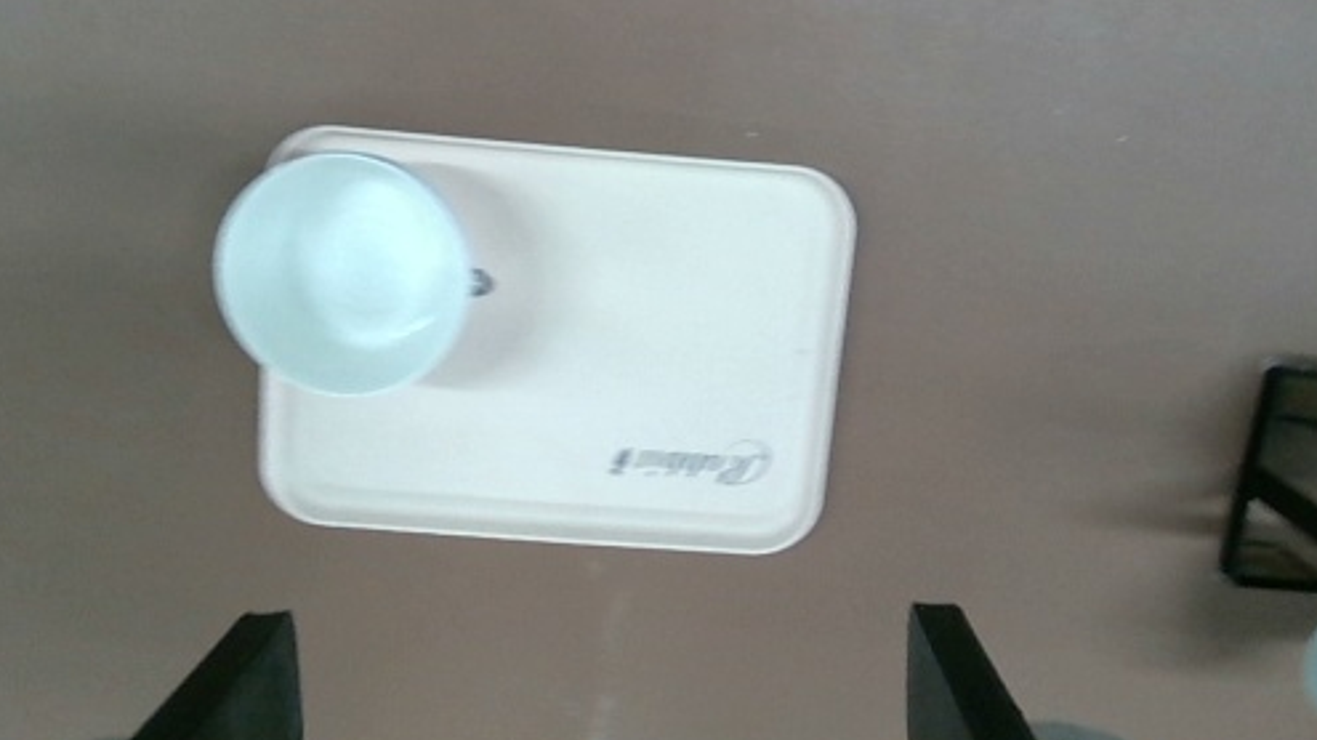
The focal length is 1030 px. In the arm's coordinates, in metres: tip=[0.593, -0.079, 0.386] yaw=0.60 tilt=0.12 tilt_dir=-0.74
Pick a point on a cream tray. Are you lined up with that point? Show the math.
Cream tray: pixel (639, 347)
Going straight down, the gripper lands at: (632, 206)
Error right in the picture ≈ 0.002 m
Error up in the picture ≈ -0.077 m
Picture right, in the arm's axes = (cos(yaw), sin(yaw)) = (cos(0.60), sin(0.60)) = (0.825, 0.565)
Picture up, in the arm's axes = (-sin(yaw), cos(yaw)) = (-0.565, 0.825)
Move = error right × picture right + error up × picture up = 0.002 × (0.825, 0.565) + (-0.077) × (-0.565, 0.825) = (0.045, -0.062) m
Goal = tip + move = (0.593, -0.079) + (0.045, -0.062) = (0.638, -0.141) m
Distance to move = √(0.045² + (-0.062)²) = 0.077 m
Lined up (within 0.02 m)? 0.077 ≥ 0.02, so no
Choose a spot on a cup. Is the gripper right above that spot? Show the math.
Cup: pixel (344, 275)
Going straight down, the gripper lands at: (632, 206)
Error right in the picture ≈ -0.149 m
Error up in the picture ≈ -0.028 m
Picture right, in the arm's axes = (cos(yaw), sin(yaw)) = (cos(0.60), sin(0.60)) = (0.825, 0.565)
Picture up, in the arm's axes = (-sin(yaw), cos(yaw)) = (-0.565, 0.825)
Move = error right × picture right + error up × picture up = -0.149 × (0.825, 0.565) + (-0.028) × (-0.565, 0.825) = (-0.107, -0.107) m
Goal = tip + move = (0.593, -0.079) + (-0.107, -0.107) = (0.486, -0.186) m
Distance to move = √((-0.107)² + (-0.107)²) = 0.151 m
Lined up (within 0.02 m)? 0.151 ≥ 0.02, so no
